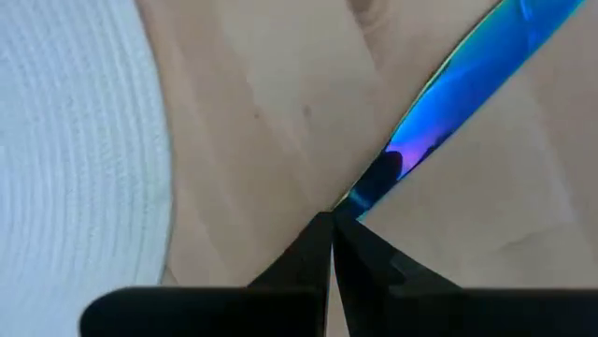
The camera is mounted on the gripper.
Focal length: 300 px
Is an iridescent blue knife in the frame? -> Yes
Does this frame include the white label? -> No
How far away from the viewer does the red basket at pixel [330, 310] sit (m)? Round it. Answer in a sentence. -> There isn't a red basket in this view.
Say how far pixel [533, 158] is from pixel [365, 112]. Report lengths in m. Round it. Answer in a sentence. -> From pixel [533, 158] to pixel [365, 112] it is 0.06 m.
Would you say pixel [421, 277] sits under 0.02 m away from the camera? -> No
